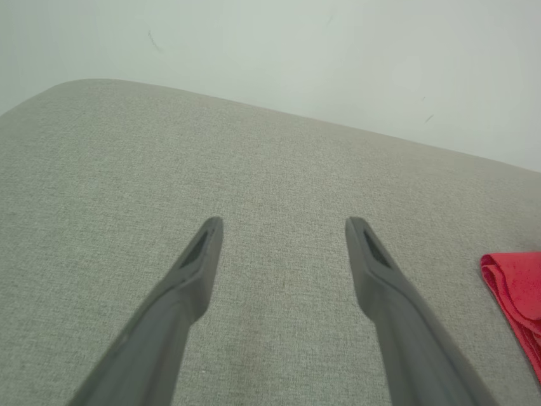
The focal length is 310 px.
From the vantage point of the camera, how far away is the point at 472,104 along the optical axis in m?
0.618

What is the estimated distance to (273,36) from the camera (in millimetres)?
553

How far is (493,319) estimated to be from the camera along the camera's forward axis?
0.766 feet

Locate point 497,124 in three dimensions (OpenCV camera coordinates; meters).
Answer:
(0.492, -0.171, 0.643)

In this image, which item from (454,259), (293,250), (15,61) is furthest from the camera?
(15,61)

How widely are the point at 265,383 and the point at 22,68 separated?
2.457ft

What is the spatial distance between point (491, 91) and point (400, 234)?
529 mm

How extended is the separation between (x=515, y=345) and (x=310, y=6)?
55.1 cm

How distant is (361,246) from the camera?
87mm

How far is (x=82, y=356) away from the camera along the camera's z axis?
172 millimetres

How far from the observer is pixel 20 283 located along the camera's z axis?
7.53 inches

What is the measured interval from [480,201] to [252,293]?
0.302 m

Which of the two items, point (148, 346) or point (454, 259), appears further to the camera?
point (454, 259)

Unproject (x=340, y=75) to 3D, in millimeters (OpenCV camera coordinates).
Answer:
(134, -248, 592)

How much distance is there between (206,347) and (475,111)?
702 millimetres

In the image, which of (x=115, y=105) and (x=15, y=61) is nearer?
(x=115, y=105)

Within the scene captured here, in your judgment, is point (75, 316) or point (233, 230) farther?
point (233, 230)

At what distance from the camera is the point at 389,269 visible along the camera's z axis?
8.0 centimetres

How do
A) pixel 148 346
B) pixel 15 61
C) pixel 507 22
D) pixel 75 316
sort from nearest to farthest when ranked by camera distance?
pixel 148 346 → pixel 75 316 → pixel 507 22 → pixel 15 61

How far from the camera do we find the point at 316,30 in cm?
54.3

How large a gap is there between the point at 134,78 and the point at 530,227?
2.255 ft

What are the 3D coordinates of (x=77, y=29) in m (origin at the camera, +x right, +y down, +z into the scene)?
(-0.359, -0.321, 0.558)

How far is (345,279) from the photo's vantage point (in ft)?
0.758
